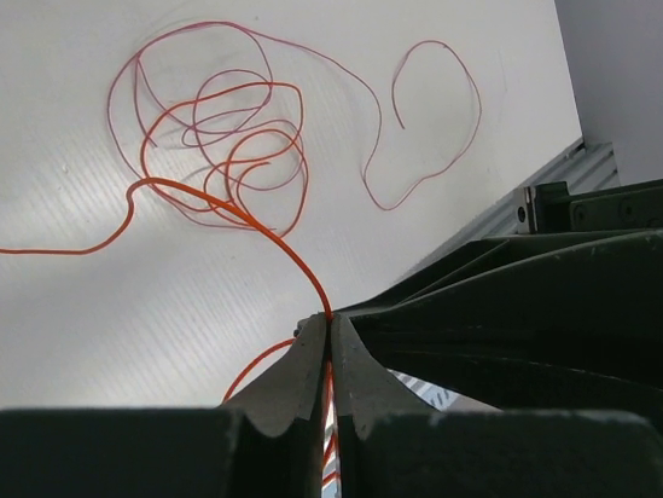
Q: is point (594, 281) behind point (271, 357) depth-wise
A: No.
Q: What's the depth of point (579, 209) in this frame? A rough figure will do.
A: 15 centimeters.
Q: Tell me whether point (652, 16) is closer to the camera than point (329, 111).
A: No.
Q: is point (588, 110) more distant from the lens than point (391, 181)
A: Yes.
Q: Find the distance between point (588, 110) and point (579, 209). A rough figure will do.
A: 66 centimeters.
